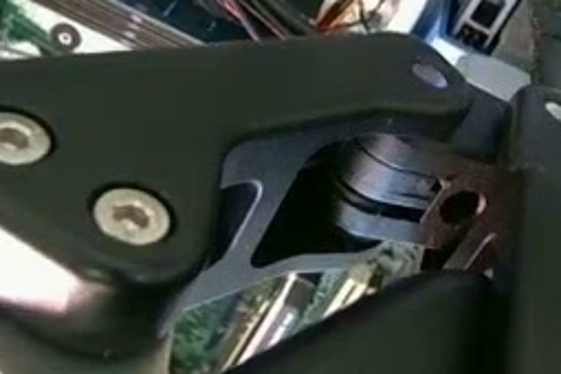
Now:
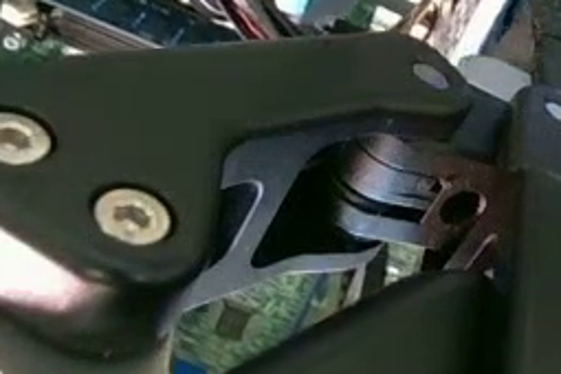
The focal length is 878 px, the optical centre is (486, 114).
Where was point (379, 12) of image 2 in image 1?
out of view
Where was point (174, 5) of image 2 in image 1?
out of view
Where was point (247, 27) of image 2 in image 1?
out of view
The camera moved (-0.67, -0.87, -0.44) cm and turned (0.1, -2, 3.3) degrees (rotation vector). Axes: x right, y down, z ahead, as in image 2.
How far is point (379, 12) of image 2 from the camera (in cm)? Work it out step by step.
In image 1: out of view, so can't triangulate
Depth by eye ≈ 35.0 cm
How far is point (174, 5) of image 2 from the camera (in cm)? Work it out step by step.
In image 1: out of view, so can't triangulate
Depth by eye ≈ 33.0 cm
